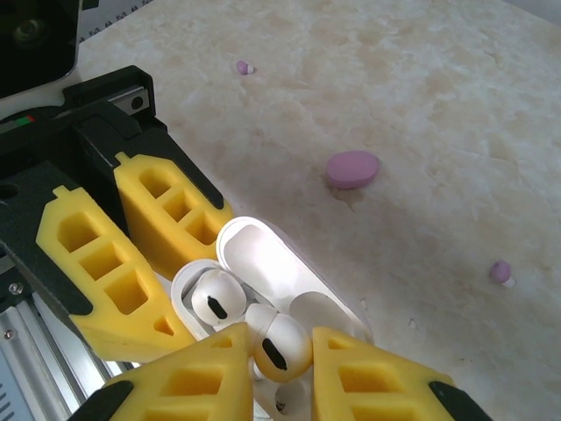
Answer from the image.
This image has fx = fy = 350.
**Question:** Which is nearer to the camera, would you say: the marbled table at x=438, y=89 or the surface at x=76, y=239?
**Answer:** surface at x=76, y=239

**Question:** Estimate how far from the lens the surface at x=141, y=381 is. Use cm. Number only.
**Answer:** 6.4

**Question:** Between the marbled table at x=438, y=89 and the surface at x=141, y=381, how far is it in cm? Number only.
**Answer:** 51.5

